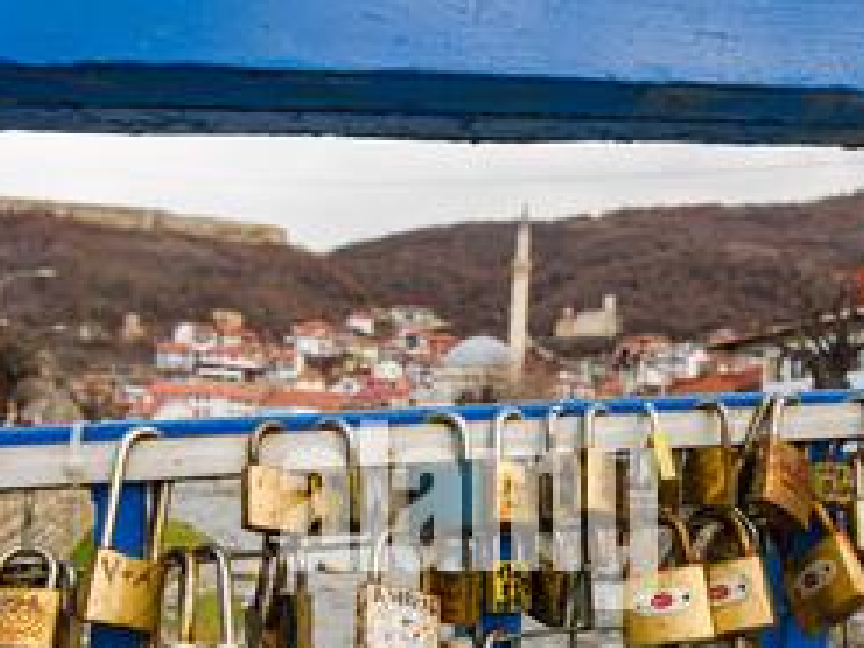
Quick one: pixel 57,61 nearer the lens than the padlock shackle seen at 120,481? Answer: yes
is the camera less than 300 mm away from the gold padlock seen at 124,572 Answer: no
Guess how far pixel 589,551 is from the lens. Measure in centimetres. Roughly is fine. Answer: I'd say 89 cm.
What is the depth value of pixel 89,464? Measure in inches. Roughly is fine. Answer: The depth is 31 in.
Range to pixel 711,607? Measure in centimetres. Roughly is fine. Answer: It's roughly 89 cm from the lens.
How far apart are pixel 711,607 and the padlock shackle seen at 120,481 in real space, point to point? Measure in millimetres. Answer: Around 295 mm, point to point.
